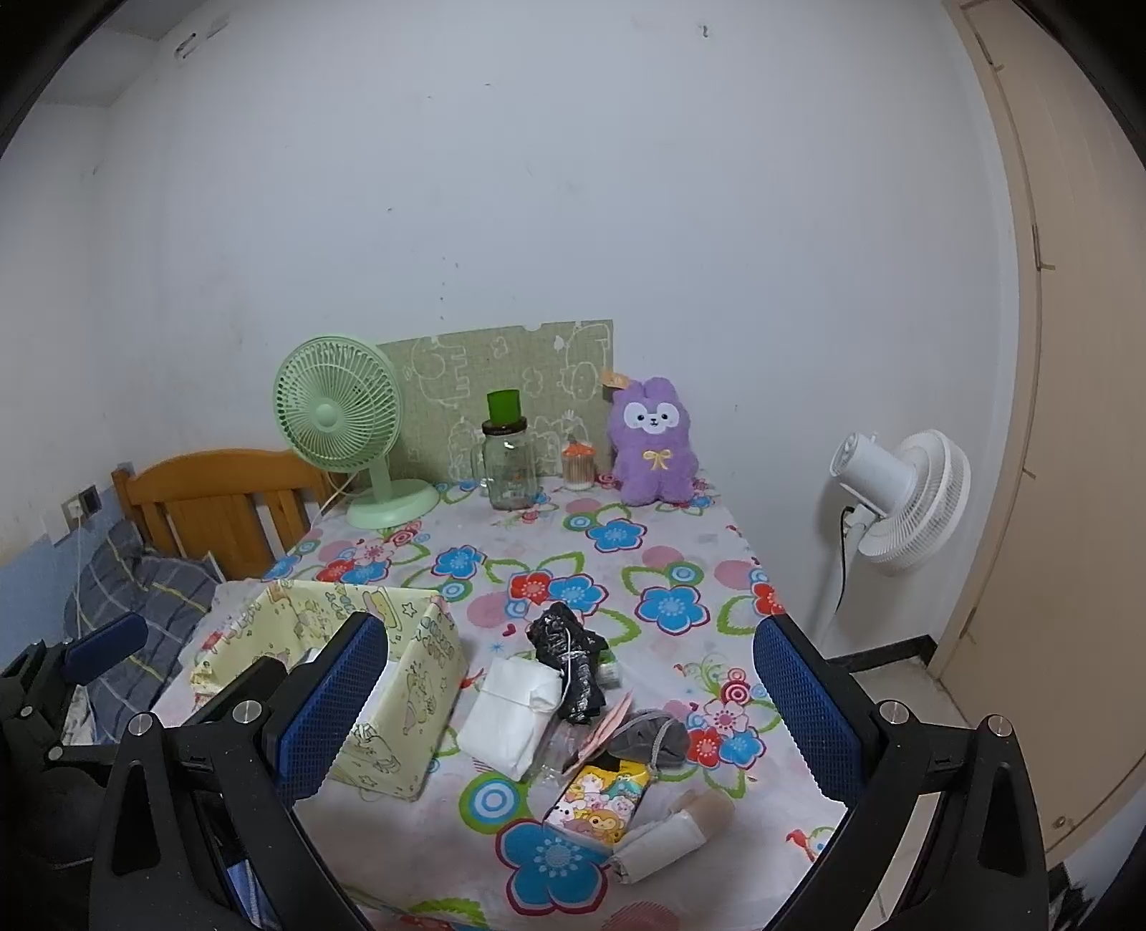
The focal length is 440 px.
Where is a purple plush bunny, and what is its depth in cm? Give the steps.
Position in the image: (652, 445)
Edge pixels: (610, 445), (690, 439)
Size in pixels = √((690 − 610)² + (445 − 439)²) = 80 px
Physical size ≈ 13.3 cm
Distance from the camera = focal length × physical size / size in pixels = 440 × 13.3 / 80 = 73.2 cm
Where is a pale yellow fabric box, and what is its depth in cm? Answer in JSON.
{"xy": [402, 724], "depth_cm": 25.6}
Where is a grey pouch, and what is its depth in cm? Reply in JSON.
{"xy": [648, 737], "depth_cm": 26.4}
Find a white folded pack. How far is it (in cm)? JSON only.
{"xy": [513, 705], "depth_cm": 29.2}
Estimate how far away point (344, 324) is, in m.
0.73
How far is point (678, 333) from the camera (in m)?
0.73
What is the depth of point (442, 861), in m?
0.21
